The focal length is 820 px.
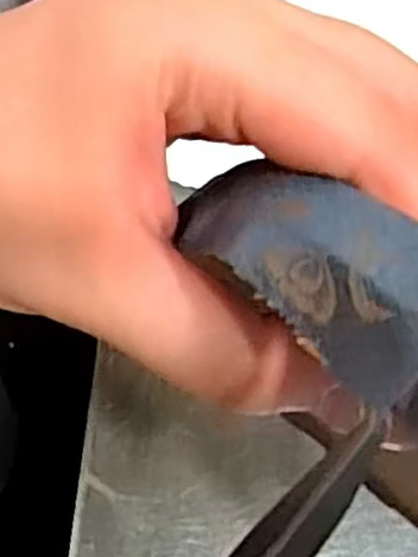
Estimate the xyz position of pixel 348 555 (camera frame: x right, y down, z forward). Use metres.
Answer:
(0.047, 0.094, 0.316)

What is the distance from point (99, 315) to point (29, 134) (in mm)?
37

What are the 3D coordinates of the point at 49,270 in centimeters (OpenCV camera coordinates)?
(-3.0, -0.2, 15.5)

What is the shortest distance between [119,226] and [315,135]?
0.039 metres

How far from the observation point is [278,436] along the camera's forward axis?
0.318 meters

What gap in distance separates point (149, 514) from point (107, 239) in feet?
0.595

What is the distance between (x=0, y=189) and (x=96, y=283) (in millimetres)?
25

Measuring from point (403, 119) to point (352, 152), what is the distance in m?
0.017

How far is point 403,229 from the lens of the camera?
13.3 centimetres

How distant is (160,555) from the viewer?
0.306 metres

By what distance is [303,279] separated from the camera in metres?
0.137

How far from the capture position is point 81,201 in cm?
14.9

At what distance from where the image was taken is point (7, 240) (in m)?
0.154

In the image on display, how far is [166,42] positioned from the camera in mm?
140

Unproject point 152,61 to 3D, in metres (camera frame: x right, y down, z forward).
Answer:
(-0.010, -0.038, 0.140)

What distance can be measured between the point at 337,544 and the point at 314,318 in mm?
201

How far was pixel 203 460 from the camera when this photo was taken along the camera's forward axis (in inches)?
12.49

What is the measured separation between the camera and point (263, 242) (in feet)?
0.468
